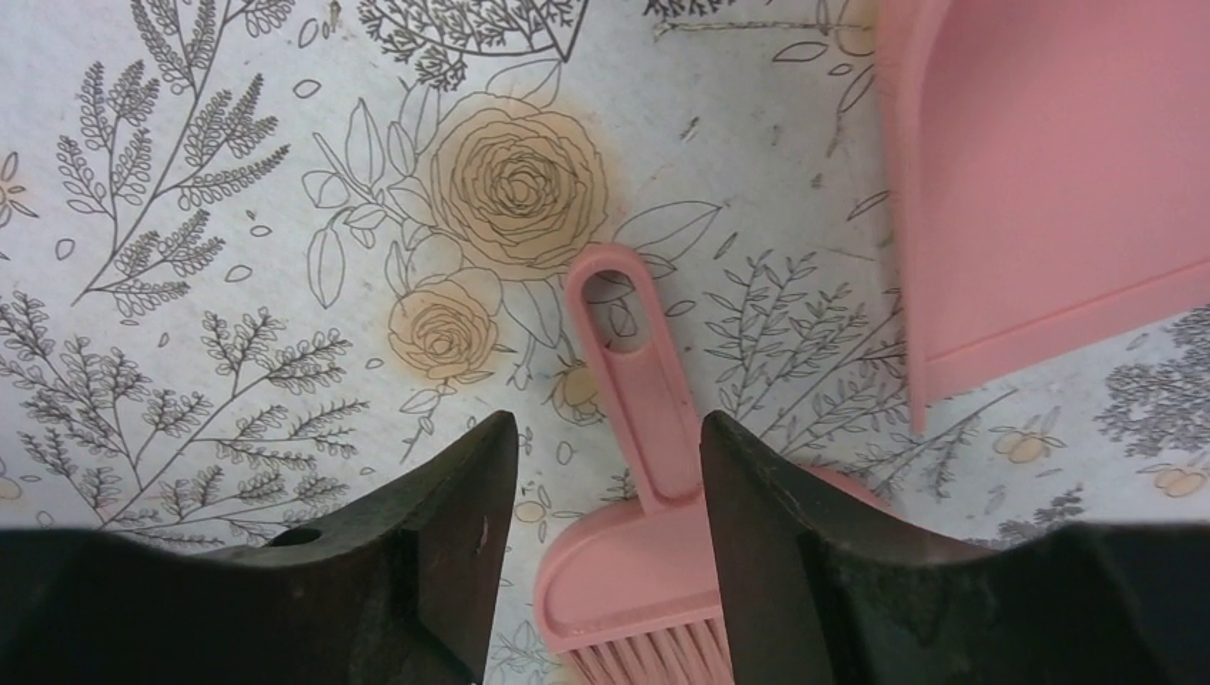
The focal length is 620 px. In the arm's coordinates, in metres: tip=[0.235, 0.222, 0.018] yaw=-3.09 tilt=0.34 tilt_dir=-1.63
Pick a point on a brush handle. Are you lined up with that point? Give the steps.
Brush handle: pixel (641, 377)
Going straight down, the gripper lands at: (606, 394)
Offset right in the image ~ 0.009 m
Offset up in the image ~ 0.005 m
Image right, in the arm's axes = (cos(yaw), sin(yaw)) = (cos(-3.09), sin(-3.09)) = (-0.999, -0.052)
Image up, in the arm's axes = (-sin(yaw), cos(yaw)) = (0.052, -0.999)
Move = offset right * image right + offset up * image up = 0.009 * (-0.999, -0.052) + 0.005 * (0.052, -0.999) = (-0.009, -0.005) m
Target = tip + move = (0.235, 0.222) + (-0.009, -0.005) = (0.226, 0.217) m
Length of the move = sqrt((-0.009)**2 + (-0.005)**2) = 0.010 m
Lined up (within 0.02 m)? 0.010 < 0.02, so yes
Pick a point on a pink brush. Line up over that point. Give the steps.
Pink brush: pixel (628, 607)
Going straight down, the gripper lands at: (606, 394)
Offset right in the image ~ 0.006 m
Offset up in the image ~ -0.084 m
Image right, in the arm's axes = (cos(yaw), sin(yaw)) = (cos(-3.09), sin(-3.09)) = (-0.999, -0.052)
Image up, in the arm's axes = (-sin(yaw), cos(yaw)) = (0.052, -0.999)
Move = offset right * image right + offset up * image up = 0.006 * (-0.999, -0.052) + (-0.084) * (0.052, -0.999) = (-0.010, 0.084) m
Target = tip + move = (0.235, 0.222) + (-0.010, 0.084) = (0.225, 0.306) m
Length of the move = sqrt((-0.010)**2 + 0.084**2) = 0.085 m
Lined up before moving (within 0.02 m)? 0.085 >= 0.02, so no
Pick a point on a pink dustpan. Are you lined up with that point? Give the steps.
Pink dustpan: pixel (1043, 92)
Going straight down, the gripper lands at: (606, 394)
Offset right in the image ~ 0.093 m
Offset up in the image ~ 0.072 m
Image right, in the arm's axes = (cos(yaw), sin(yaw)) = (cos(-3.09), sin(-3.09)) = (-0.999, -0.052)
Image up, in the arm's axes = (-sin(yaw), cos(yaw)) = (0.052, -0.999)
Move = offset right * image right + offset up * image up = 0.093 * (-0.999, -0.052) + 0.072 * (0.052, -0.999) = (-0.089, -0.077) m
Target = tip + move = (0.235, 0.222) + (-0.089, -0.077) = (0.146, 0.145) m
Length of the move = sqrt((-0.089)**2 + (-0.077)**2) = 0.118 m
Lined up (within 0.02 m)? 0.118 >= 0.02, so no
